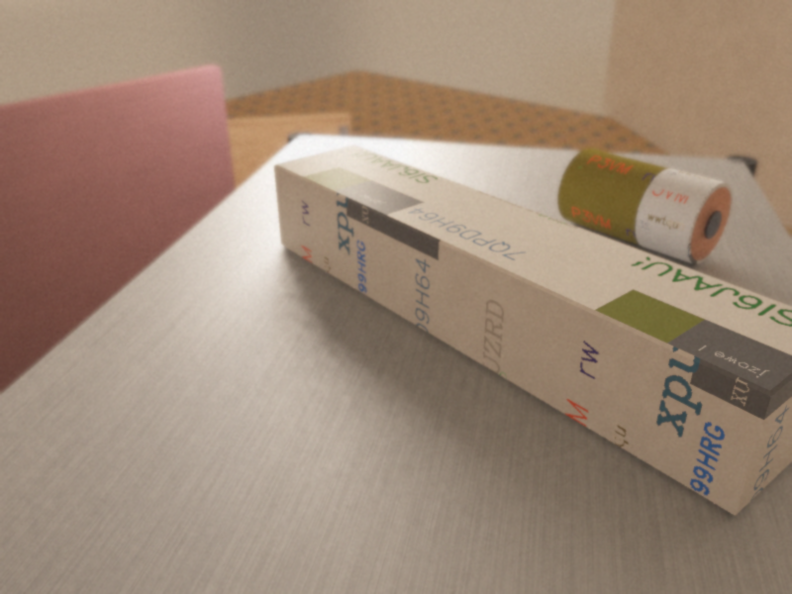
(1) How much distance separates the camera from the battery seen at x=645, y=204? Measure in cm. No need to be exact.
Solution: 28cm.
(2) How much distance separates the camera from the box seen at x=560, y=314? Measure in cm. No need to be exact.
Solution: 19cm.
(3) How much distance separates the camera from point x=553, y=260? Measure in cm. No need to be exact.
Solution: 21cm.
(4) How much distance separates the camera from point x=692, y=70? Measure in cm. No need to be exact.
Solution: 400cm.
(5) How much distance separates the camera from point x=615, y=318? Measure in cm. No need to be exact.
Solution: 18cm.
